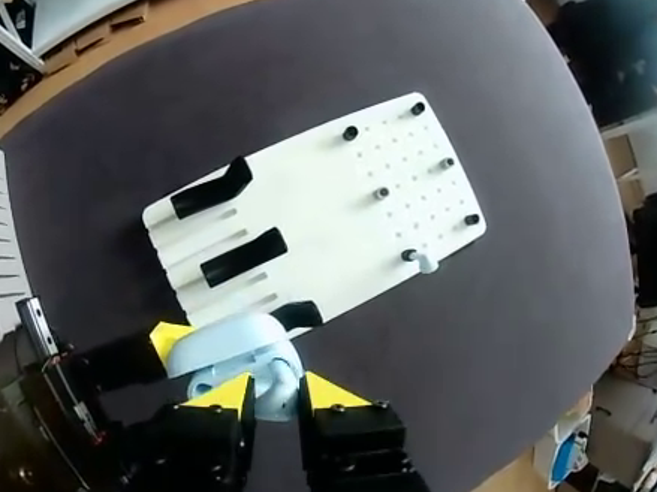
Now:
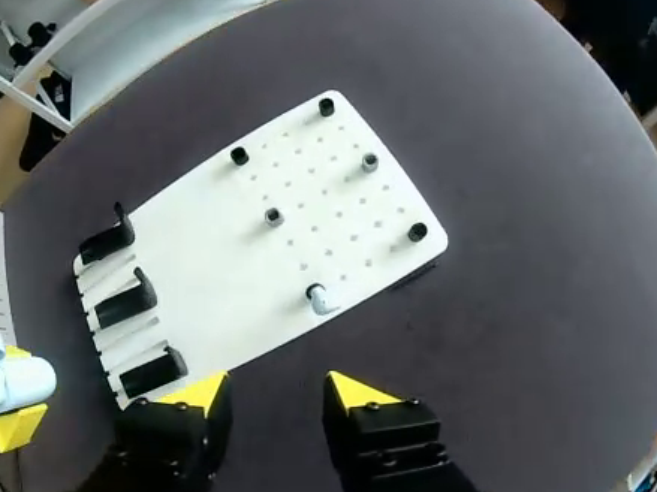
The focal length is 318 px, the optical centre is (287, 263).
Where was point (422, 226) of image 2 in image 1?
[476, 216]
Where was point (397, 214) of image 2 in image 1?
[459, 204]
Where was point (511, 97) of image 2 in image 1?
[530, 128]
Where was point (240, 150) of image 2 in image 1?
[353, 129]
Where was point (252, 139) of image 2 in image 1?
[356, 120]
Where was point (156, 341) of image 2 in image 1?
[264, 295]
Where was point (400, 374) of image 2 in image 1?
[452, 317]
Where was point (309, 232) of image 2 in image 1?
[403, 208]
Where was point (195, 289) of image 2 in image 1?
[308, 246]
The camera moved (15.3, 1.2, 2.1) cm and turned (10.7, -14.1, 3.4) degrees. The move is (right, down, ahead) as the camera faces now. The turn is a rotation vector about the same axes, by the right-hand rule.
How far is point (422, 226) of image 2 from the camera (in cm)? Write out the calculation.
In image 1: (476, 216)
Lens distortion: too large to triangulate
Depth: about 19.8 cm
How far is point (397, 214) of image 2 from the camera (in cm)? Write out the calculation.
In image 1: (459, 204)
Lens distortion: too large to triangulate
Depth: about 21.2 cm
